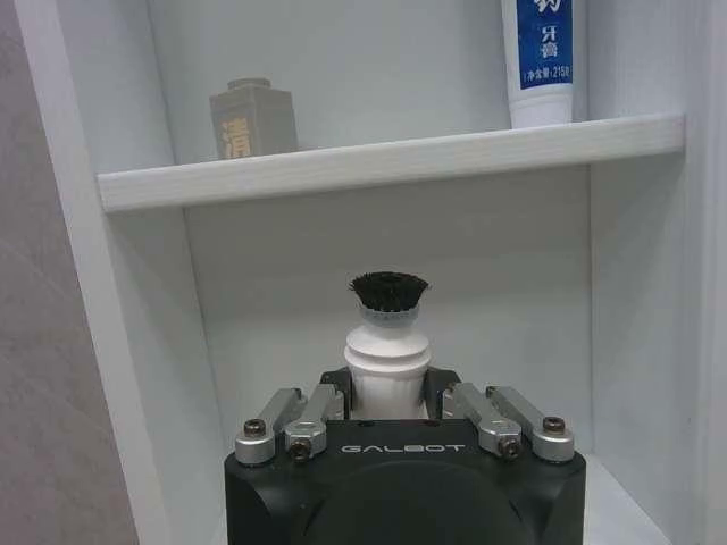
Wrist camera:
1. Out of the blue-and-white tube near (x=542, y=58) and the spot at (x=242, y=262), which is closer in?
the blue-and-white tube near (x=542, y=58)
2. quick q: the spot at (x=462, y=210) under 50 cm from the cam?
yes
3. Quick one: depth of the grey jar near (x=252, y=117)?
22.6 cm
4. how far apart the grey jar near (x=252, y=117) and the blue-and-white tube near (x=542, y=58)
15.1 cm
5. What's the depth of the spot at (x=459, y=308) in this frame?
29.6 cm
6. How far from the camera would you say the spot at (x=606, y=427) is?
28.9 cm
